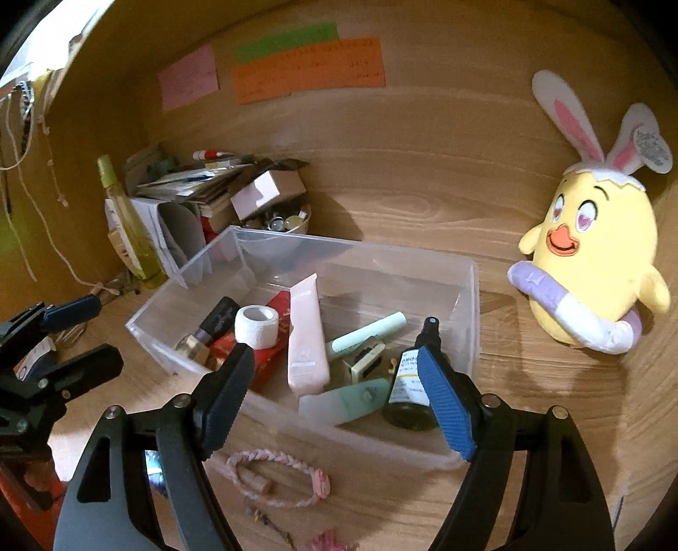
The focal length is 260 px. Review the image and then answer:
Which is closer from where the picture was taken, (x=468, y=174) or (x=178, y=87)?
(x=468, y=174)

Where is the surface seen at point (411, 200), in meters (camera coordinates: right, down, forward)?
(0.098, -0.102, 0.310)

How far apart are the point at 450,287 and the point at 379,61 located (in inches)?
10.02

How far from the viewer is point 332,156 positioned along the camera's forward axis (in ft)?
1.016

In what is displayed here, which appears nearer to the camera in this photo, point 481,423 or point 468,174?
point 481,423

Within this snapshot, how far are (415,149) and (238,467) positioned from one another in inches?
13.92

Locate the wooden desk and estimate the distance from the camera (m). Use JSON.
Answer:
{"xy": [530, 382], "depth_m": 0.174}

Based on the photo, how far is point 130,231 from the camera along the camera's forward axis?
28.4cm

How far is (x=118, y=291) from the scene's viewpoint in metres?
0.332

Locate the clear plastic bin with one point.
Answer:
[470,297]

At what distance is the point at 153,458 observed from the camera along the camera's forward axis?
0.144 meters

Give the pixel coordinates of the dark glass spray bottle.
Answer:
[409,390]

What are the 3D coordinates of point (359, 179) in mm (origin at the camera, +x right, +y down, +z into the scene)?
(33, -131, 318)

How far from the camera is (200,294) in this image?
0.246 meters

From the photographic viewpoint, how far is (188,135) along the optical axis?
35.0 centimetres

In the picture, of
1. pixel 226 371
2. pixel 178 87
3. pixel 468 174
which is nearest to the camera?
pixel 226 371

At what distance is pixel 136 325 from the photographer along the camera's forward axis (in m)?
0.177

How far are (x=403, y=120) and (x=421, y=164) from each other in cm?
5.7

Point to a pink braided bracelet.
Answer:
[278, 479]

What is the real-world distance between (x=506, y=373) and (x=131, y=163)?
58.0cm

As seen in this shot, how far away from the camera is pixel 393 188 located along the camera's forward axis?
1.010 ft
